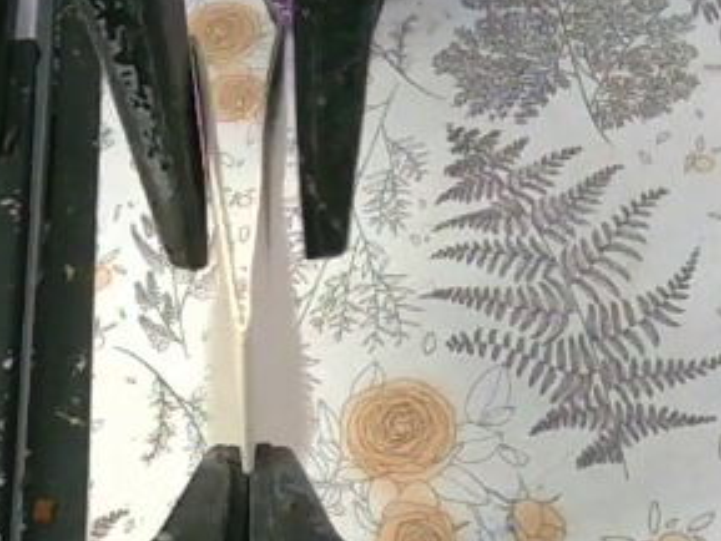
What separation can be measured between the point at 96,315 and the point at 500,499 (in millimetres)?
171

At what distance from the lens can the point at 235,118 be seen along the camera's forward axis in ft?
1.532

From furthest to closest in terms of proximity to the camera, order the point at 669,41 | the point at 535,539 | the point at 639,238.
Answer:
the point at 669,41
the point at 639,238
the point at 535,539

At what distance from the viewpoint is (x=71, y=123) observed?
48.0 cm

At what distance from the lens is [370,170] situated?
0.445 meters

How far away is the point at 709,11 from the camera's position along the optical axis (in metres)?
0.472

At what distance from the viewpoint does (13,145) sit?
468 millimetres

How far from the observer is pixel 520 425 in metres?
0.378

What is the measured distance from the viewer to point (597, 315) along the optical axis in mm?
399

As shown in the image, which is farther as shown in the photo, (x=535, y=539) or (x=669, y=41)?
(x=669, y=41)

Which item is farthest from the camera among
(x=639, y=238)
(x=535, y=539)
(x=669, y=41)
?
(x=669, y=41)

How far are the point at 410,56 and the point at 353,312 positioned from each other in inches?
5.09

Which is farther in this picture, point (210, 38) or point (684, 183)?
point (210, 38)

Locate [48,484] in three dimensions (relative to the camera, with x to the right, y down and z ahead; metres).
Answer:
(-0.116, 0.080, 0.387)

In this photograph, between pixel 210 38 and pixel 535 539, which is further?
pixel 210 38

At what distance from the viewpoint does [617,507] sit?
1.179 feet

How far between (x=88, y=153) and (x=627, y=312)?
236 mm

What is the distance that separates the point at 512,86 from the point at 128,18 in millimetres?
351

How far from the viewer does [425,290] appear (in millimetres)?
411

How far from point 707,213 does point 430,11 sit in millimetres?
153

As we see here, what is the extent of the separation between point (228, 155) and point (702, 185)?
18.8 centimetres

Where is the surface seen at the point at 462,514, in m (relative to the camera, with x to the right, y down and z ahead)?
(0.034, 0.082, 0.362)

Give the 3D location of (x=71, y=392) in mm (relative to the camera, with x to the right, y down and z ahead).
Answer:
(-112, 47, 407)
